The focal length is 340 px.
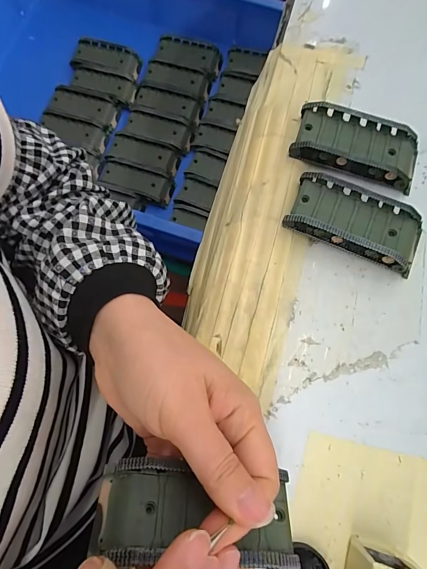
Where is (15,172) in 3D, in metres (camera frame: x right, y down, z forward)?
(-0.141, -0.079, 0.246)

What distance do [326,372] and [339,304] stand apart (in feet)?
0.17

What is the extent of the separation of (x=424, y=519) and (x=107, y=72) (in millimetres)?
621

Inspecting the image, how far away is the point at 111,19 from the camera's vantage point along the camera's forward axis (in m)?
0.55

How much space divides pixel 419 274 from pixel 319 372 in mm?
106

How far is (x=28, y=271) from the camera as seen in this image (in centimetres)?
26.3

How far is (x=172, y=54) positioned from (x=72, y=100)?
16.1 centimetres

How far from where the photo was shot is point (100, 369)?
0.18 metres

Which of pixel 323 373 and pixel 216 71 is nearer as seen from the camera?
pixel 323 373

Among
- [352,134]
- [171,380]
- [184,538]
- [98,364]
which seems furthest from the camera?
[352,134]

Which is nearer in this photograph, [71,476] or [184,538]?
[184,538]

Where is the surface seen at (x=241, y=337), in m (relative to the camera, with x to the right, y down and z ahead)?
(0.020, 0.037, 0.232)

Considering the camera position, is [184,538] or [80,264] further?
[80,264]

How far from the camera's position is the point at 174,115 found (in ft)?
1.62

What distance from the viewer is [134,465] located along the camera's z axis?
0.531 ft

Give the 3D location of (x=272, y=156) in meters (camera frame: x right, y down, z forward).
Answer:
(0.046, -0.100, 0.273)

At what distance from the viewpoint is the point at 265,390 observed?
0.22 metres

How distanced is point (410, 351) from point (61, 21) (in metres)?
0.69

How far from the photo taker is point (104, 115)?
499 millimetres

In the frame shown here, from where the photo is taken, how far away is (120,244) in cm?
21.3

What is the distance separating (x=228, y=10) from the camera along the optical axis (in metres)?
0.50

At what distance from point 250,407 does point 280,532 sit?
2.47 inches

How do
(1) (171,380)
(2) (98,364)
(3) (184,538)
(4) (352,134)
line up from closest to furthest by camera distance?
(3) (184,538)
(1) (171,380)
(2) (98,364)
(4) (352,134)
